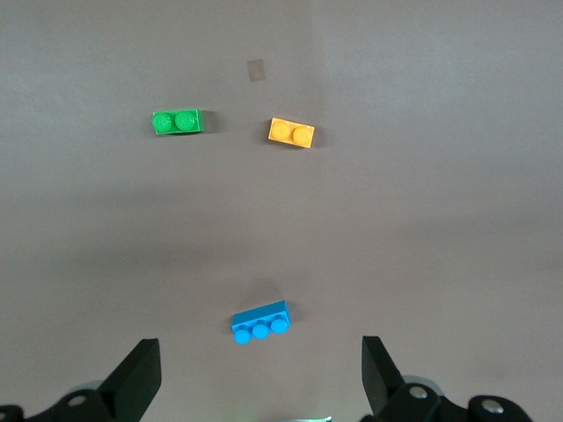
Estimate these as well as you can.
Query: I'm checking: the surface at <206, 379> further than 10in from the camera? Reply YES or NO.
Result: YES
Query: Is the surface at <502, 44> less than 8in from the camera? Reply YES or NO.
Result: NO
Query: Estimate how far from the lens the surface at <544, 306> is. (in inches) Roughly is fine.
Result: 24
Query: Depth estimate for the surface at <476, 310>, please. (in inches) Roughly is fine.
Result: 24
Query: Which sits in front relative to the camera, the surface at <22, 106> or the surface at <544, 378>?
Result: surface at <22, 106>
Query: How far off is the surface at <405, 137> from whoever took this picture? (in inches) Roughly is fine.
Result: 21
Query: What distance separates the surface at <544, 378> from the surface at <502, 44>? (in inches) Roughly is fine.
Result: 24
